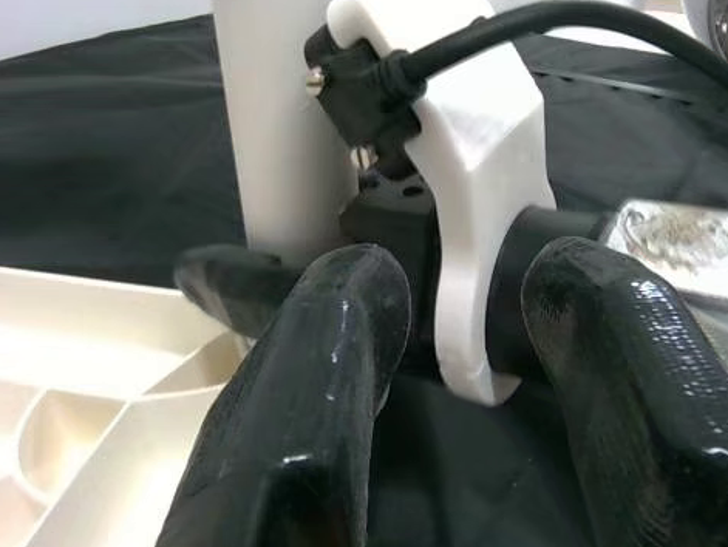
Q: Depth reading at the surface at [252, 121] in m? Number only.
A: 0.16
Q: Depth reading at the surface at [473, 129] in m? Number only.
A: 0.12
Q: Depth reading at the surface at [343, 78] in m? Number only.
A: 0.12
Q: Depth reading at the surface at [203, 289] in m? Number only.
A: 0.18
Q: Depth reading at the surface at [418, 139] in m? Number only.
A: 0.12
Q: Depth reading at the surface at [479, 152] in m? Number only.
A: 0.12
